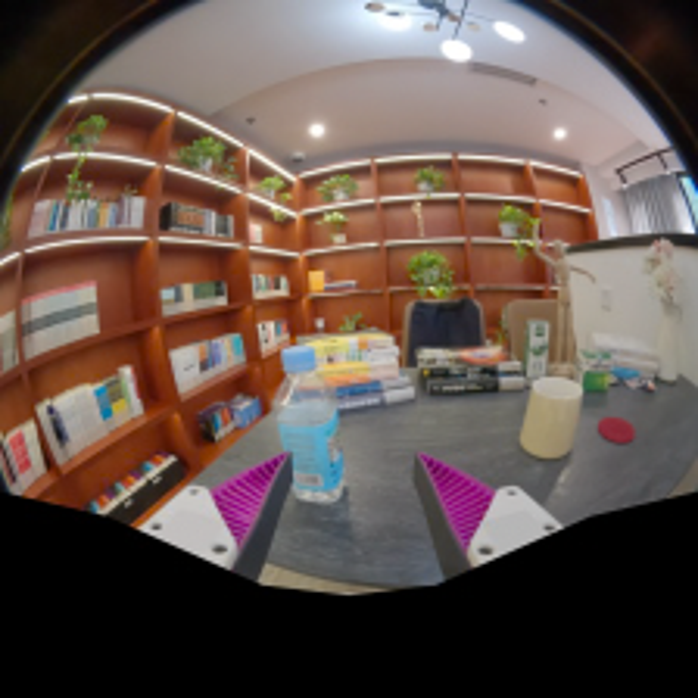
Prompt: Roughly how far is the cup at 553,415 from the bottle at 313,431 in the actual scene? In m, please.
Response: about 0.28 m

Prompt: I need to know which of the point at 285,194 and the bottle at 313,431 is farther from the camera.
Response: the point at 285,194

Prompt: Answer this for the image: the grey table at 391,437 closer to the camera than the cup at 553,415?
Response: no

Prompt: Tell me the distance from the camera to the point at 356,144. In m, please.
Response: about 2.11 m

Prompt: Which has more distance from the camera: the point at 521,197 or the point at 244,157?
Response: the point at 521,197

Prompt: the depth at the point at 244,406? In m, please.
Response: about 1.87 m

